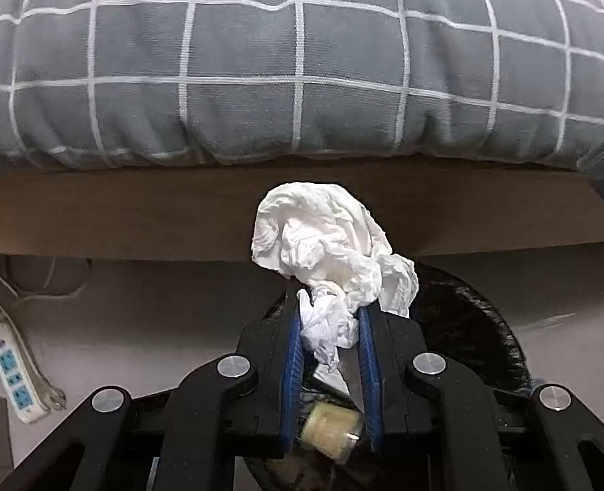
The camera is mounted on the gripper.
1. Point to a white power strip.
(14, 367)
2. depth from camera for point (321, 302)
A rough figure will do.
4 in
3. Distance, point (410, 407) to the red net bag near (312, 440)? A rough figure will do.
No red net bag in view
4. Where in the image do you see a grey checked bed, and how far from the camera (in inches)?
(265, 36), 6 in
